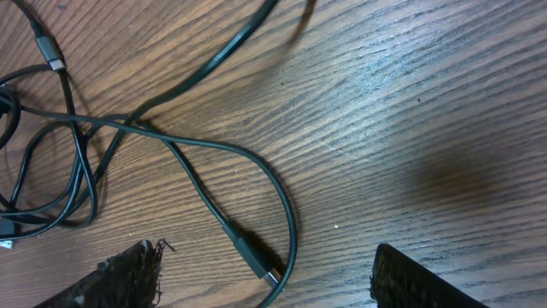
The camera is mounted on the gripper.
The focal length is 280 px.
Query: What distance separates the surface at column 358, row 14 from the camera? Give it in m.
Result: 0.128m.
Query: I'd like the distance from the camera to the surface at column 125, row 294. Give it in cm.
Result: 7.0cm.
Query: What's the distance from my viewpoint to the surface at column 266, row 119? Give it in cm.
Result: 15.3cm.
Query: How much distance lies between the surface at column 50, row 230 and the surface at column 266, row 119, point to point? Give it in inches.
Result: 9.7in.
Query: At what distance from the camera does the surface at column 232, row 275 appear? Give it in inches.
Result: 6.9in.
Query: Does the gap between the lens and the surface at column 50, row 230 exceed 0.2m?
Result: Yes.
